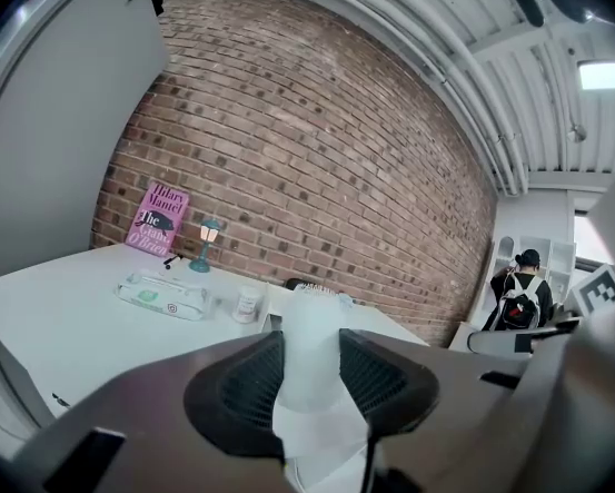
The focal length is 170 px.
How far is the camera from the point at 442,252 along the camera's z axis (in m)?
1.116

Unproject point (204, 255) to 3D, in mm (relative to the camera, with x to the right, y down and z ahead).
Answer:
(-364, 30, 539)

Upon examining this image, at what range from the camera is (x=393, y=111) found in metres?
0.798

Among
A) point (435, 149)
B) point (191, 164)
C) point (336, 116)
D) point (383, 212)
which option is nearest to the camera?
point (191, 164)

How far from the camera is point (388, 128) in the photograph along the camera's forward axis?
2.628 feet

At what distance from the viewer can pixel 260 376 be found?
0.067 metres

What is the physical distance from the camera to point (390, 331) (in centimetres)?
60.1

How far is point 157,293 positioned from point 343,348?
0.339 meters

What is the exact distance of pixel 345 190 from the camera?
76.3 cm

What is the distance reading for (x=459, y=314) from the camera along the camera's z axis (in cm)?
148.5

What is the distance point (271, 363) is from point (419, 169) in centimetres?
125.8

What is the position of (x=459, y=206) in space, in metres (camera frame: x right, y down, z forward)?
(1.329, -0.362, 1.147)

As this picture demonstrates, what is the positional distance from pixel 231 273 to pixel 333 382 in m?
0.640

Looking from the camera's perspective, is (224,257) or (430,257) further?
(430,257)

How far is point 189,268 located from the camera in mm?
504

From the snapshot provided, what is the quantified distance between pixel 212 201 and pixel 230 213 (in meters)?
0.082

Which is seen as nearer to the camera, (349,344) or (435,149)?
(349,344)
